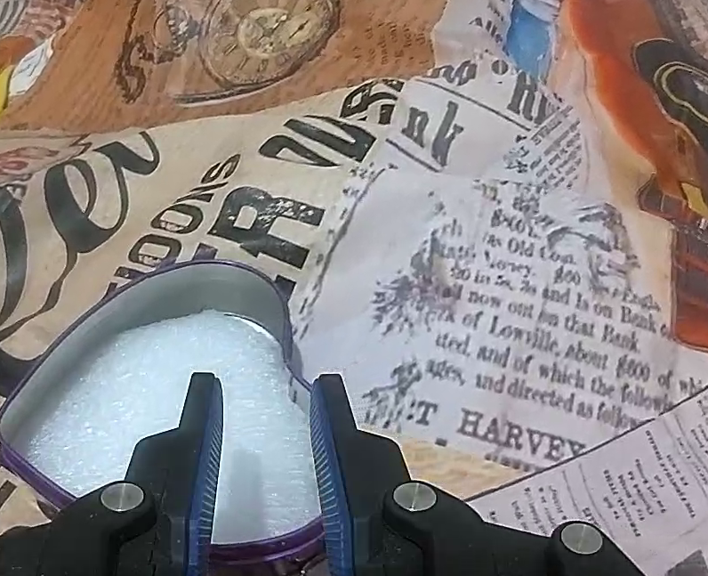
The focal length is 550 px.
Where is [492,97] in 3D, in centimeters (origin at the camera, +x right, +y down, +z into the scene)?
(8.7, -11.3, 31.5)

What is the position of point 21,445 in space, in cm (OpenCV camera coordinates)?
(-8.9, 4.5, 12.7)

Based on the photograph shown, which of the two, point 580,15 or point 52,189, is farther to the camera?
point 580,15

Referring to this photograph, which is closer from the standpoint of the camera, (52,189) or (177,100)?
(52,189)

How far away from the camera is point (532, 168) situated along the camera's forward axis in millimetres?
298

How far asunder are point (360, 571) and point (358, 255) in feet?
0.52

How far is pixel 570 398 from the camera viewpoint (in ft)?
0.62

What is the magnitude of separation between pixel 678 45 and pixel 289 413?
21.38 inches

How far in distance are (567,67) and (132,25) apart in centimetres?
40.3

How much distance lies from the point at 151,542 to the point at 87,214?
218 mm

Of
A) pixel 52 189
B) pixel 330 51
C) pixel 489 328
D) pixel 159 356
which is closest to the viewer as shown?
pixel 159 356

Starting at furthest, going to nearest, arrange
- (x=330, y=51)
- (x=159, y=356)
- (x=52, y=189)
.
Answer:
(x=330, y=51)
(x=52, y=189)
(x=159, y=356)

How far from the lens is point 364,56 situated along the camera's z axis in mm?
381

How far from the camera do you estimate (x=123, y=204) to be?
25.4 cm

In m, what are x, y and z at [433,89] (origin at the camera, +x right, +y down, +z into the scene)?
(0.050, -0.115, 0.309)

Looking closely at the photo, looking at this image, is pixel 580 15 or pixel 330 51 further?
pixel 580 15

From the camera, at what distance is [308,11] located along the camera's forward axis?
0.44 m

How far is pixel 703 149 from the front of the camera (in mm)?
420

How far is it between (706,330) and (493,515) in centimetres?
12.8

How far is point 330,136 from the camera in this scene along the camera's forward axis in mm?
257

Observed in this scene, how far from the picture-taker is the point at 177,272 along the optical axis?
17.8 centimetres

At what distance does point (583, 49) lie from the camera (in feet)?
1.50

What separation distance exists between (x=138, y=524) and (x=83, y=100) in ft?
1.55
